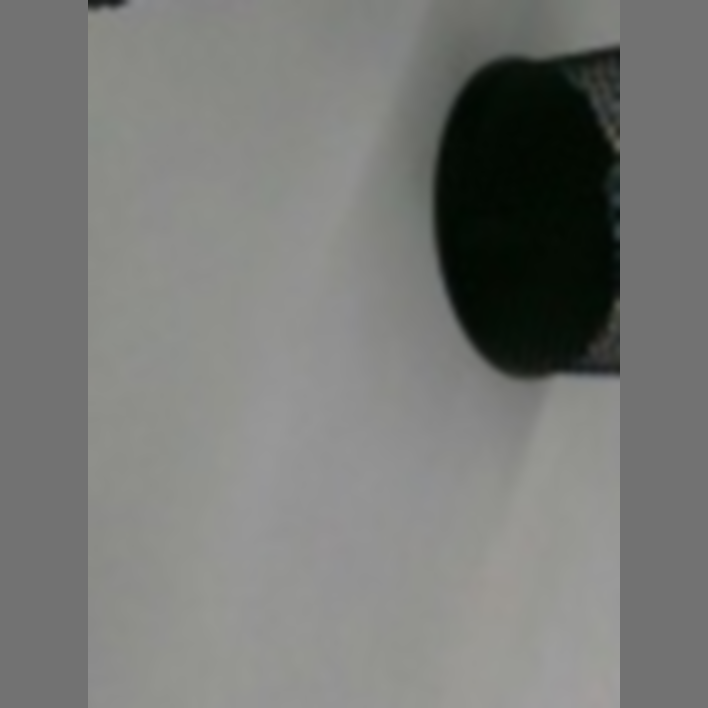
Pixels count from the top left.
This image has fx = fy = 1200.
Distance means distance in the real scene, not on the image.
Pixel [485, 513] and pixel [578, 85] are 10.7 cm apart.
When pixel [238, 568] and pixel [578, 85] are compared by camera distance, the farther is pixel [578, 85].
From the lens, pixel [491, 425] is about 30.3 cm away.
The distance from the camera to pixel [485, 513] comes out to 30.1 cm.
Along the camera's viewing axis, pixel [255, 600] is 23.6 cm out.
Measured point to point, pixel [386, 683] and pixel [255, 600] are 4.9 cm apart.
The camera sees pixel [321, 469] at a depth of 25.3 cm.
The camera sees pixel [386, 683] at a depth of 26.8 cm.
